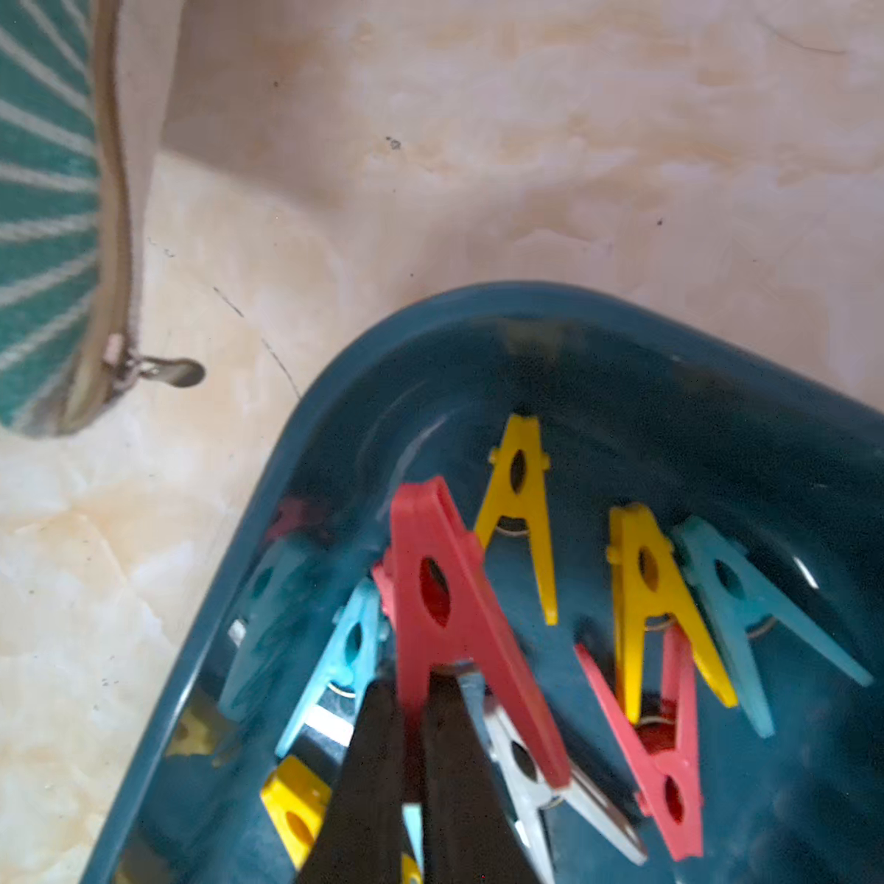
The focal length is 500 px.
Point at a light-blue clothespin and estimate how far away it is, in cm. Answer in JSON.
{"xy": [345, 667], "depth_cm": 15.1}
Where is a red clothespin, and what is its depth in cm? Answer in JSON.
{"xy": [448, 621], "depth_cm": 8.4}
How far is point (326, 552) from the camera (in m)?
0.143
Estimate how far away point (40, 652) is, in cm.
17.6
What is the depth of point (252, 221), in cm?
16.9
